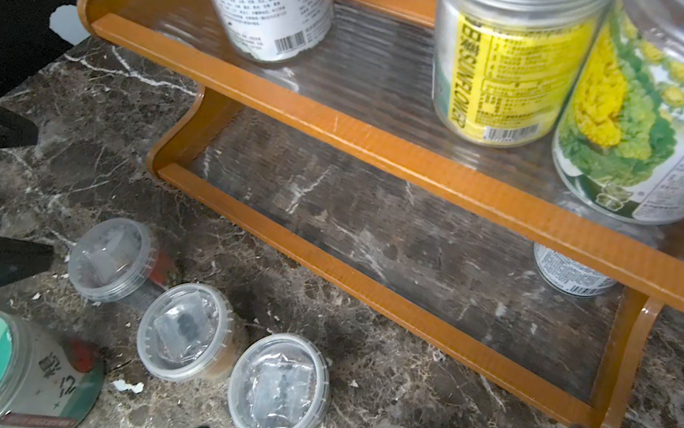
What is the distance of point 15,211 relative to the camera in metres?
0.475

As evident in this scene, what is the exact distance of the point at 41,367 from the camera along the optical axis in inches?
11.71

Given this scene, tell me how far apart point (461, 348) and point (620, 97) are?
20.4cm

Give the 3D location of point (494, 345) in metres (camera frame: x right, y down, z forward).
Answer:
(0.133, 0.107, 0.297)

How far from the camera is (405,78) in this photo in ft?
0.825

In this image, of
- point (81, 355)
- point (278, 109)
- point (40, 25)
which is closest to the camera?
point (278, 109)

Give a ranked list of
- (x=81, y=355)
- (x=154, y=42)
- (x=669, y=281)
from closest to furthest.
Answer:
(x=669, y=281) → (x=154, y=42) → (x=81, y=355)

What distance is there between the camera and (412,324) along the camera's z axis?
296mm

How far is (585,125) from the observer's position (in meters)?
0.162

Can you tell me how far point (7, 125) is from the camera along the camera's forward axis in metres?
0.255

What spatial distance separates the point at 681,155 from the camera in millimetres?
132

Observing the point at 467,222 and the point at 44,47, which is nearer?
the point at 467,222

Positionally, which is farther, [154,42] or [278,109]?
[154,42]

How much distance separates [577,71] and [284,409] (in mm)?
261

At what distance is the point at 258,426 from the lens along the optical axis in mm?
248

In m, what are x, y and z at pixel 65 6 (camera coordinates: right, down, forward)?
(-0.425, -0.301, 0.646)

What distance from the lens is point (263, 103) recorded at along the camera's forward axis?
0.842 ft

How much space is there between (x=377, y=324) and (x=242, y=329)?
120mm

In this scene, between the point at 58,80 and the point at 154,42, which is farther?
the point at 58,80

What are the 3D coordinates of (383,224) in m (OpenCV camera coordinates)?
(0.046, 0.011, 0.375)

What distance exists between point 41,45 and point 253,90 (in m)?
0.576

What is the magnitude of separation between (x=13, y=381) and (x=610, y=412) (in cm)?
41.7

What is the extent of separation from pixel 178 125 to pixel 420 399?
0.370 metres
